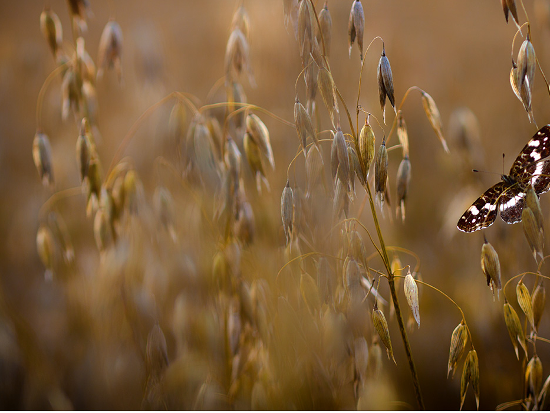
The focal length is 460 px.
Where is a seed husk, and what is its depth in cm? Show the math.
Location: (385, 83)
Endpoints: (383, 43), (384, 123)
Apparent span = sqrt((384 - 383)^2 + (123 - 43)^2) = 80 px
Physical span ≈ 2.5 cm
Depth = focal length * physical span / apparent span = 460 * 2.5 / 80 = 14.4 cm
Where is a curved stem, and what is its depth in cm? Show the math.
Location: (42, 94)
Endpoints: (36, 130), (61, 64)
Apparent span = sqrt((61 - 36)^2 + (130 - 64)^2) = 71 px
Physical span ≈ 2.9 cm
Depth = focal length * physical span / apparent span = 460 * 2.9 / 71 = 18.8 cm
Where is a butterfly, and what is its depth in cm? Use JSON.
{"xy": [516, 183], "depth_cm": 15.6}
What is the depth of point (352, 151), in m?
0.148
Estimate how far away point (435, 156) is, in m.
0.203
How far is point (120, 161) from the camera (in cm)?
19.2
